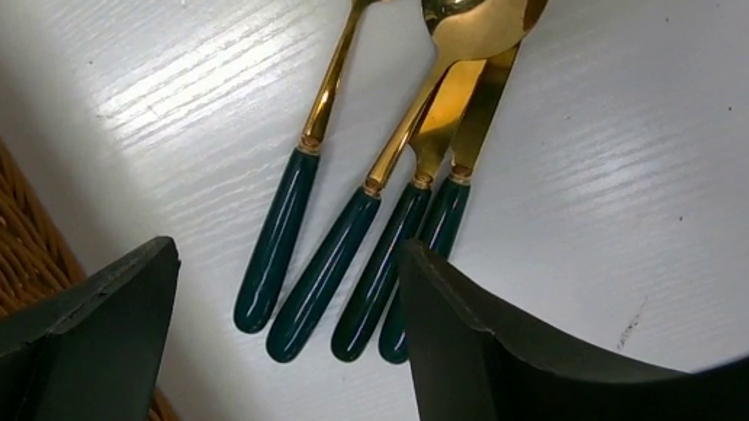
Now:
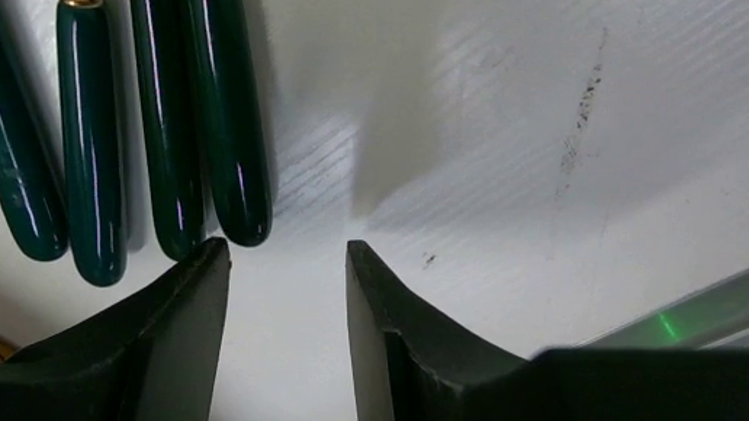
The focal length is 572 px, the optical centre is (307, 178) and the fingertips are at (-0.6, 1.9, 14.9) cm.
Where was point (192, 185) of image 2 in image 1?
[372, 319]
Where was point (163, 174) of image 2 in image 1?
[356, 307]
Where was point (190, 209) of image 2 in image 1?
[363, 337]
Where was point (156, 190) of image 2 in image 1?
[348, 314]
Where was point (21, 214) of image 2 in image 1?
[249, 296]
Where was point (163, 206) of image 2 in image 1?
[348, 325]
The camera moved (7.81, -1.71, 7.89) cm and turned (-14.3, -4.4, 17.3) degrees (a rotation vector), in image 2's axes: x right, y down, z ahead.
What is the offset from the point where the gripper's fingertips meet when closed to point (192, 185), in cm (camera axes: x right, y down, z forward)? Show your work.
In image 1: (372, 319)
Lens distortion: small
With the camera's turn undone = (372, 319) rotated by (14.3, 4.4, -17.3) degrees = (432, 145)
Shift in x = 432 - 192 = 240 px
Pixels from centre = 432 - 307 = 125 px
Depth = (focal length * move right - pixels from centre * move ahead) / shift = (572 * 7.81 - 125 * 7.89) / 240 = (4467.32 - 986.25) / 240 = 3481.07 / 240 = 14.5 cm
Right of the camera = (x - centre x) * depth / focal length = (192 - 307) * 14.5 / 572 = -2.9 cm
Down from the camera = (y - centre y) * depth / focal length = (185 - 178) * 14.5 / 572 = 0.2 cm
Offset = (right, down, depth) - fingertips = (-2.9, 0.2, 14.5) - (-0.6, 1.9, 14.9) = (-2.3, -1.7, -0.4) cm
Is that point where the fingertips would close? maybe
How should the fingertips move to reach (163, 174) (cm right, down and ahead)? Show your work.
In image 1: (356, 307)
Lens distortion: small
With the camera's turn undone = (356, 307) rotated by (14.3, 4.4, -17.3) degrees = (413, 138)
Shift in x = 413 - 163 = 250 px
Pixels from centre = 413 - 307 = 106 px
Depth = (focal length * move right - pixels from centre * move ahead) / shift = (572 * 7.81 - 106 * 7.89) / 250 = (4467.32 - 836.34) / 250 = 3630.98 / 250 = 14.5 cm
Right of the camera = (x - centre x) * depth / focal length = (163 - 307) * 14.5 / 572 = -3.7 cm
Down from the camera = (y - centre y) * depth / focal length = (174 - 178) * 14.5 / 572 = -0.1 cm
Offset = (right, down, depth) - fingertips = (-3.7, -0.1, 14.5) - (-0.6, 1.9, 14.9) = (-3.1, -2.0, -0.4) cm
Is that point where the fingertips would close? maybe
